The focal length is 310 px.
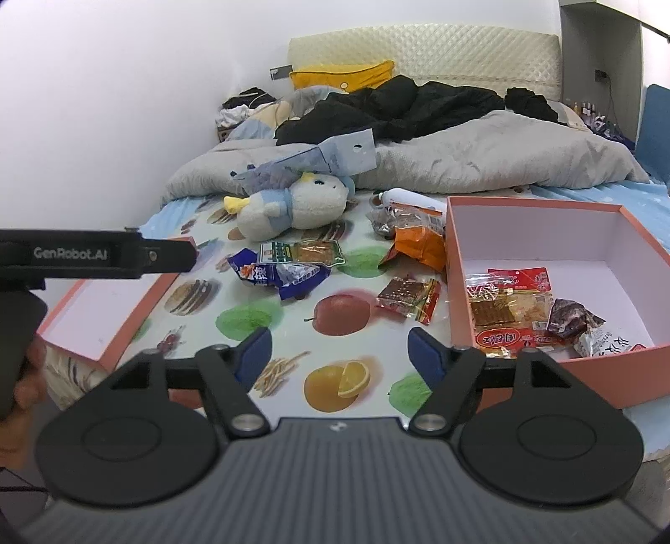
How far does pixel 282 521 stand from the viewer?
33 millimetres

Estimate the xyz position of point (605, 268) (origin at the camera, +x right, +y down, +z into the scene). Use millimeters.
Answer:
(485, 18, 414)

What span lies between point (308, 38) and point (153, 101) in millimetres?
1112

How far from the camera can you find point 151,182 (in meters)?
1.339

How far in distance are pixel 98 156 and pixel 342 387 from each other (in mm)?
1372

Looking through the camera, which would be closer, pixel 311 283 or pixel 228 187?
pixel 311 283

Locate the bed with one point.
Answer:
(419, 389)

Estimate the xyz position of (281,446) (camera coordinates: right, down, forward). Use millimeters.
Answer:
(-11, 35, 49)

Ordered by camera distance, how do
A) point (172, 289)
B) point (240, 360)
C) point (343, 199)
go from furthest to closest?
point (343, 199)
point (172, 289)
point (240, 360)

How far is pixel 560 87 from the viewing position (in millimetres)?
1450

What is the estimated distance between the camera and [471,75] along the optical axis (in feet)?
5.249

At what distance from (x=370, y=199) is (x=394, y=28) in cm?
159.0

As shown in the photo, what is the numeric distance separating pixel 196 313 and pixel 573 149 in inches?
37.13

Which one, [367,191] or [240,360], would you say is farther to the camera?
[367,191]

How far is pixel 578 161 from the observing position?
0.611 m

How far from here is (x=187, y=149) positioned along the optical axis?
1.594 m

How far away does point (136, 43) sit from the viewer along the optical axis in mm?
1025

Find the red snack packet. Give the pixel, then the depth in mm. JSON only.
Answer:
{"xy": [408, 298], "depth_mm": 436}

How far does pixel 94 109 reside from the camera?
2.994 feet
